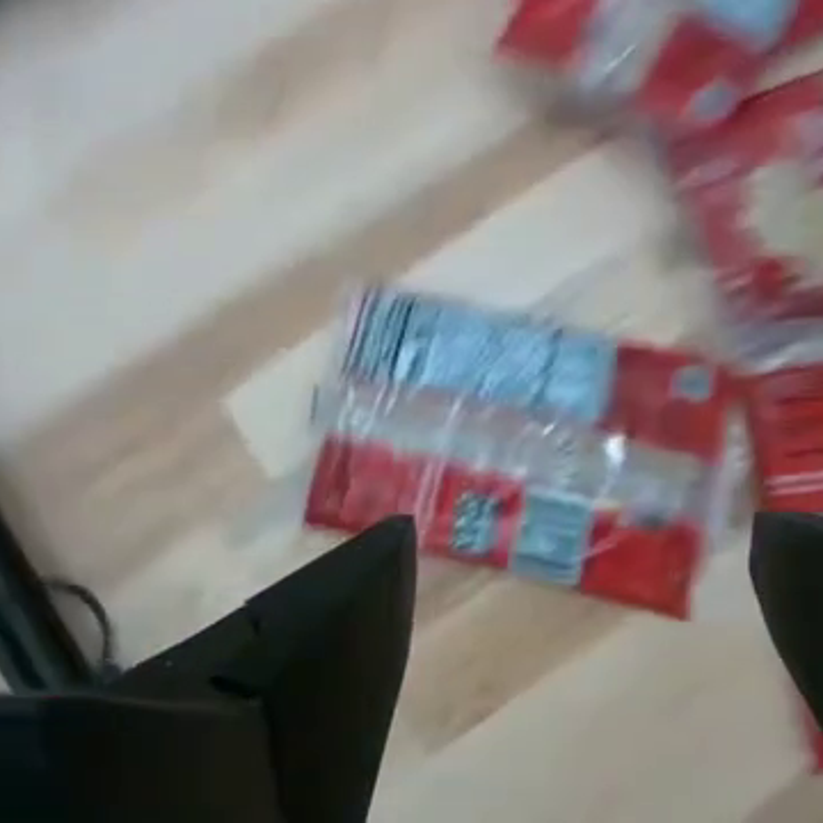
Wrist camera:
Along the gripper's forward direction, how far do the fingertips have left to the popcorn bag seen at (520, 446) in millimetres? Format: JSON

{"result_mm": 188}

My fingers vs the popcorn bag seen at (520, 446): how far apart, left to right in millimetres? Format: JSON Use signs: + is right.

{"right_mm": -8}

